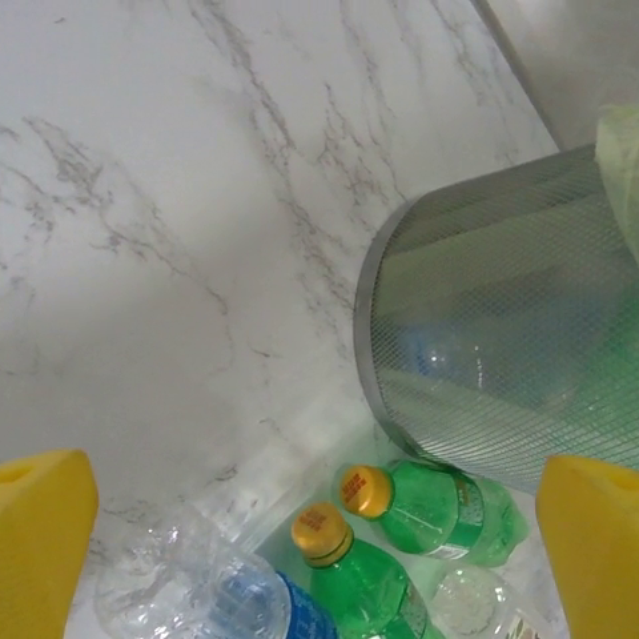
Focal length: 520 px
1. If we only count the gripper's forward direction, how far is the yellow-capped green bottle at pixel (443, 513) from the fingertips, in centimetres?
Something like 15.4 centimetres.
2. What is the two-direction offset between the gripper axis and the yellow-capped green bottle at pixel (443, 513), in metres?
You'd move 0.079 metres to the right and 0.192 metres down.
